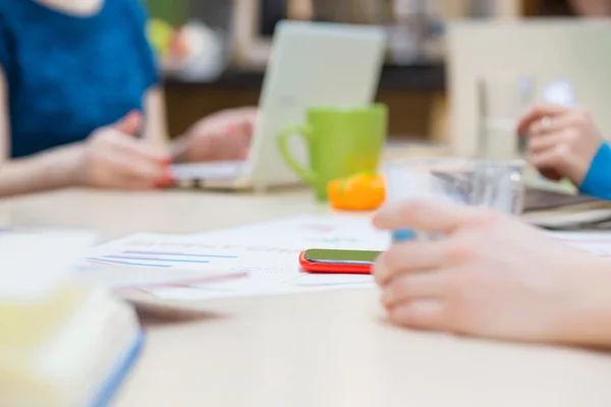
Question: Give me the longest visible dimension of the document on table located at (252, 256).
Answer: 10.4 in

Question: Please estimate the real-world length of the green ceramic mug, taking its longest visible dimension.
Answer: 5.2 in

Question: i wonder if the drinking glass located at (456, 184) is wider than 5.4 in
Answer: nope

